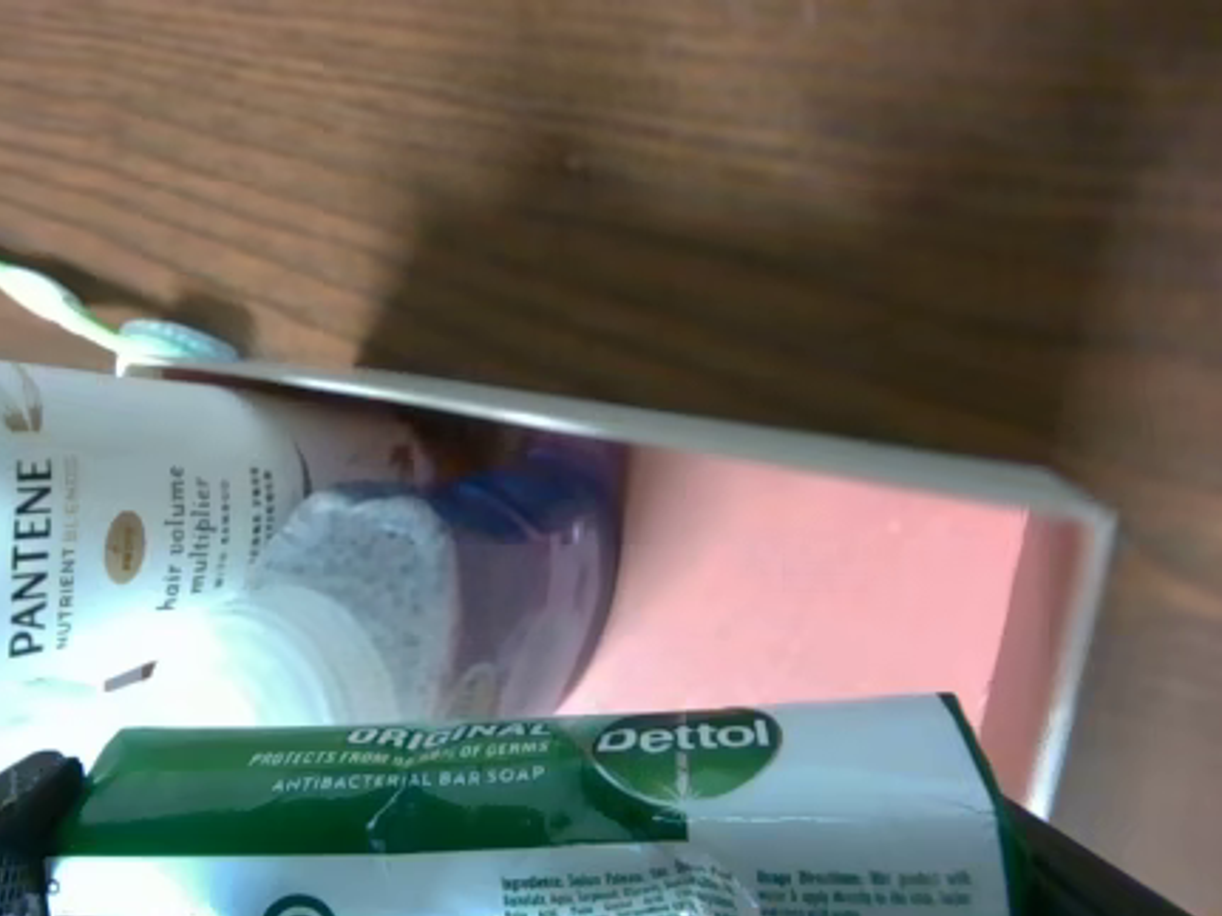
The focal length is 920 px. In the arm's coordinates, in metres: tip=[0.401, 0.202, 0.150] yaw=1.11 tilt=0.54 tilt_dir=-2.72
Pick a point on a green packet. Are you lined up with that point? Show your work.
Green packet: pixel (727, 863)
Going straight down, the gripper lands at: (494, 844)
Gap right in the picture ≈ 0.026 m
Gap up in the picture ≈ 0.010 m, ignoring height (the point only appears below the landing spot because of the viewpoint)
Picture right, in the arm's axes = (cos(yaw), sin(yaw)) = (cos(1.11), sin(1.11)) = (0.445, 0.896)
Picture up, in the arm's axes = (-sin(yaw), cos(yaw)) = (-0.896, 0.445)
Move = gap right × picture right + gap up × picture up = 0.026 × (0.445, 0.896) + 0.010 × (-0.896, 0.445) = (0.003, 0.028) m
New position = tip + move = (0.401, 0.202) + (0.003, 0.028) = (0.404, 0.230) m
Distance to move = √(0.003² + 0.028²) = 0.028 m
Lined up (within 0.02 m)? 0.028 ≥ 0.02, so no
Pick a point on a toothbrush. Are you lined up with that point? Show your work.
Toothbrush: pixel (154, 338)
Going straight down, the gripper lands at: (494, 844)
Gap right in the picture ≈ -0.188 m
Gap up in the picture ≈ 0.070 m
Picture right, in the arm's axes = (cos(yaw), sin(yaw)) = (cos(1.11), sin(1.11)) = (0.445, 0.896)
Picture up, in the arm's axes = (-sin(yaw), cos(yaw)) = (-0.896, 0.445)
Move = gap right × picture right + gap up × picture up = -0.188 × (0.445, 0.896) + 0.070 × (-0.896, 0.445) = (-0.146, -0.137) m
New position = tip + move = (0.401, 0.202) + (-0.146, -0.137) = (0.255, 0.065) m
Distance to move = √((-0.146)² + (-0.137)²) = 0.200 m
Lined up (within 0.02 m)? 0.200 ≥ 0.02, so no
